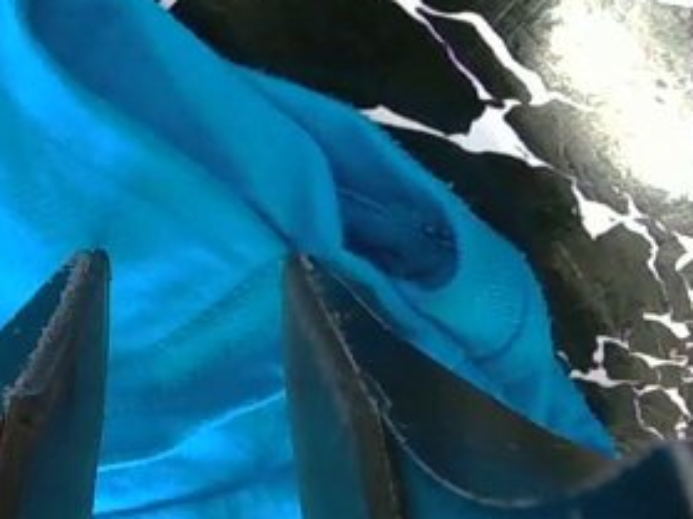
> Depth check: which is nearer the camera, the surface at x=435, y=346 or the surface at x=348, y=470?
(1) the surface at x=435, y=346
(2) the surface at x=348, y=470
2
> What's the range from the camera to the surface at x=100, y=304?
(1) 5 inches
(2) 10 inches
1
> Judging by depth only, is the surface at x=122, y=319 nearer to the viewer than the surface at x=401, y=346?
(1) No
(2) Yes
1
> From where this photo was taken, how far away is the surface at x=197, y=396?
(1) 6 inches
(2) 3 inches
1
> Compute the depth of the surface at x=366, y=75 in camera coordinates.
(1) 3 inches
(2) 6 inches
2
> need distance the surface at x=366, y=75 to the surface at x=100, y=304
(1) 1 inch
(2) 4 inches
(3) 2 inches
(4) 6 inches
3
